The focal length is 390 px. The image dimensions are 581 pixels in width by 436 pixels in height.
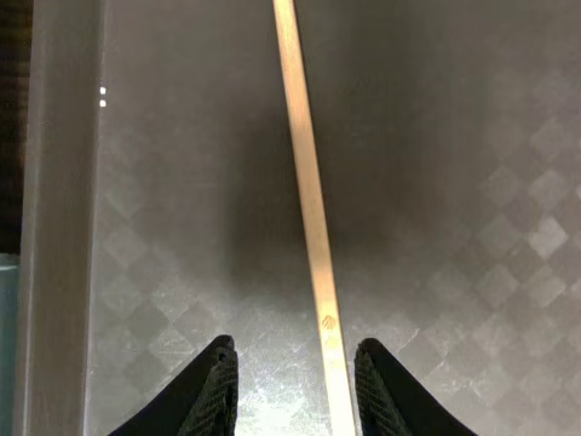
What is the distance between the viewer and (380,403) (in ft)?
0.23

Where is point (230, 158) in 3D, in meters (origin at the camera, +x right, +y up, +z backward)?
(-0.021, 0.021, -0.139)

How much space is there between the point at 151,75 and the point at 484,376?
15.9 cm

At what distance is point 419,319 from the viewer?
0.14m

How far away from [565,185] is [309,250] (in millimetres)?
95

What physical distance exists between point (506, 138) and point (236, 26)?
0.341 ft

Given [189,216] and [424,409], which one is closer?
[424,409]

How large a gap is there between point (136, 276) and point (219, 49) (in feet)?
0.28

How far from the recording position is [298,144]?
0.14 metres

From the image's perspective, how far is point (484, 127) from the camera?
139mm

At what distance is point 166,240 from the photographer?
0.14m

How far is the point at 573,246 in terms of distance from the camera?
138 mm

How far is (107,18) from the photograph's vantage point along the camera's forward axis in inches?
5.39

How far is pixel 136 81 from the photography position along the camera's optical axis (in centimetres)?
13.7

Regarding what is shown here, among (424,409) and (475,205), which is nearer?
(424,409)

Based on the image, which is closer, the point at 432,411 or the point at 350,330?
the point at 432,411

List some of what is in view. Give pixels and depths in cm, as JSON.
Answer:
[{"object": "brown tray", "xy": [512, 244], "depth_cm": 13.9}, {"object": "chopstick", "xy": [312, 218], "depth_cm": 13.8}]

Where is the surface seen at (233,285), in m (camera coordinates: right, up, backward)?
(-0.020, -0.024, -0.139)
